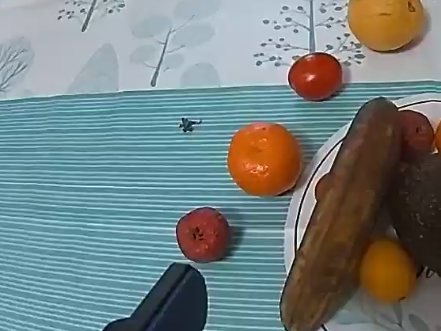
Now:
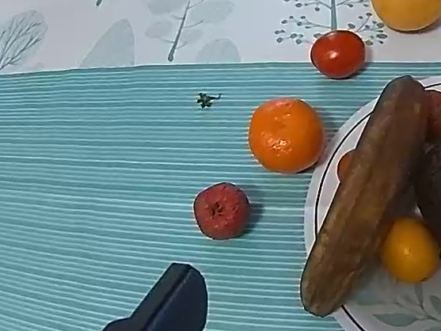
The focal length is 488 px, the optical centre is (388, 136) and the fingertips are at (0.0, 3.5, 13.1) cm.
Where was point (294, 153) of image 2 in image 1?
[271, 177]
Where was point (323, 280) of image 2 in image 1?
[301, 302]
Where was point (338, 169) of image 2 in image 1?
[316, 192]
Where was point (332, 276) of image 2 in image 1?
[310, 298]
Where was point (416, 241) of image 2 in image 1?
[392, 262]
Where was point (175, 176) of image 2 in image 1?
[158, 201]
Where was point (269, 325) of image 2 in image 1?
out of view
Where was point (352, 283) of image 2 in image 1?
[330, 303]
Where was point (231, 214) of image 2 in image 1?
[212, 238]
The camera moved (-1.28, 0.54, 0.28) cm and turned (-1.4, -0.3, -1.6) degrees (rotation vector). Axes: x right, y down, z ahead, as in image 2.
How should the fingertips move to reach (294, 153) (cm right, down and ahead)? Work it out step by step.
Match in image 1: (271, 177)
Lens distortion: small
Corrected for the turn = (271, 177) rotated by (1.4, 0.3, 1.6) degrees = (273, 162)
Disparity in x = 273 - 294 = -21 px
Pixels from centre = 273 - 388 = -115 px
Depth = (focal length · move right - pixels from centre · move ahead) / disparity = (488 · (-1.28) - (-115) · 0.28) / (-21) = (-624.64 - (-32.2)) / (-21) = -592.44 / (-21) = 28.2 cm
Right of the camera = (x - centre x) · depth / focal length = (294 - 388) · 28.2 / 488 = -5.4 cm
Down from the camera = (y - centre y) · depth / focal length = (153 - 136) · 28.2 / 488 = 1.0 cm
From the fingertips = (right, down, depth) - fingertips = (-5.4, 1.0, 28.2) - (0.0, 3.5, 13.1) = (-5.4, -2.5, 15.1) cm
Between the fingers? no
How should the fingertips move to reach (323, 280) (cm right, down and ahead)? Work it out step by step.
Match in image 1: (301, 302)
Lens distortion: too large to triangulate
Depth ≈ 23.8 cm
Right of the camera ≈ -3.3 cm
Down from the camera ≈ 7.3 cm
From the fingertips = (right, down, depth) - fingertips = (-3.3, 7.3, 23.8) - (0.0, 3.5, 13.1) = (-3.3, 3.8, 10.7) cm
Between the fingers? no
